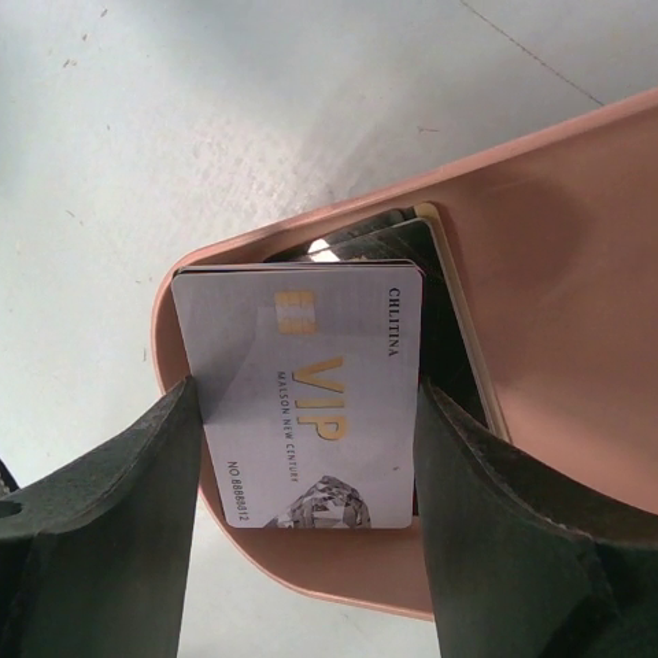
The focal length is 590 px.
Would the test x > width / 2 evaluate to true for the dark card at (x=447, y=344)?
yes
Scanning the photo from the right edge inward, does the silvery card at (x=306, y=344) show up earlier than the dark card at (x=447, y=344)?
no
